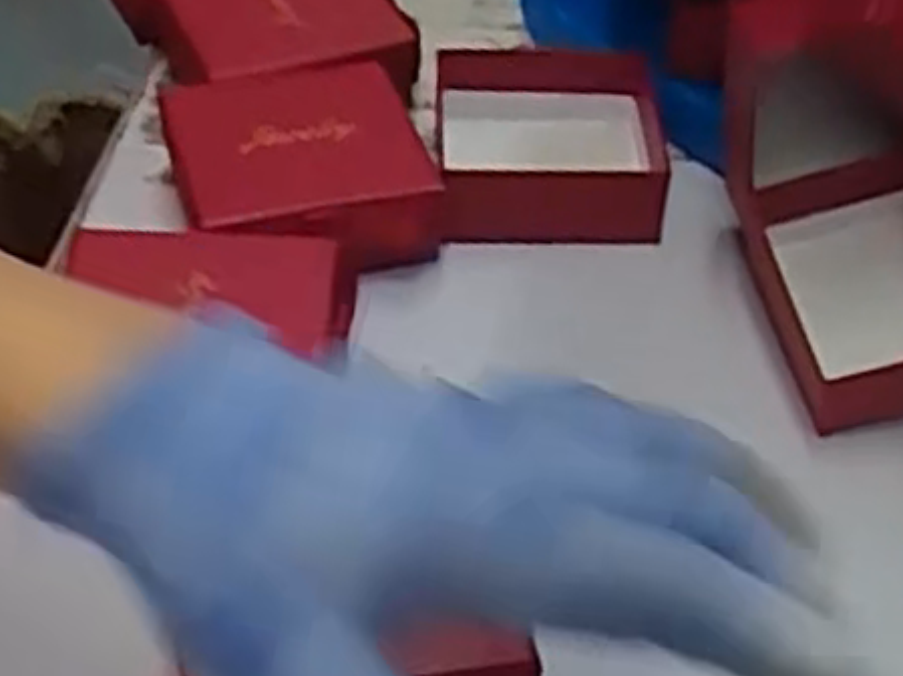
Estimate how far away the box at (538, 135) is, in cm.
52.1
